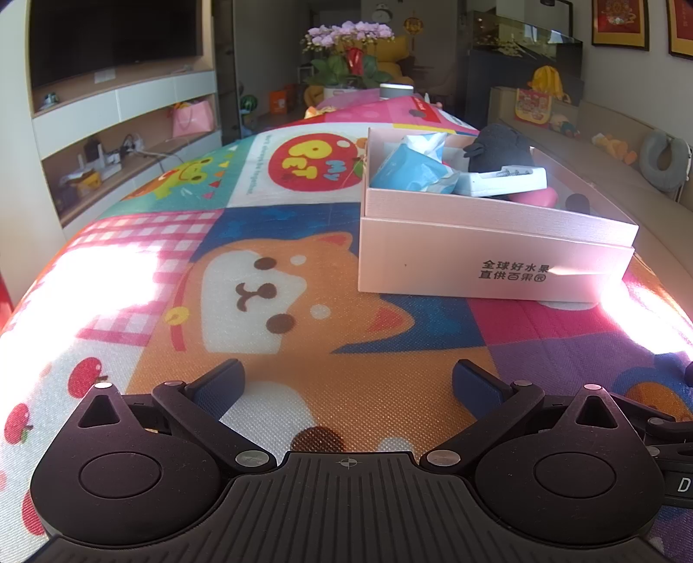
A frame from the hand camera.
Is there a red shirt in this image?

No

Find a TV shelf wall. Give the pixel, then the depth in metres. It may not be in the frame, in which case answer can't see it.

(121, 108), 1.24 m

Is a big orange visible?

No

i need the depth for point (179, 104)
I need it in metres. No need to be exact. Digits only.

1.87

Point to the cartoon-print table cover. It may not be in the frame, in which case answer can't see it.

(260, 295)

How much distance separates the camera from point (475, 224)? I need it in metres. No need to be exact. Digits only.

0.17

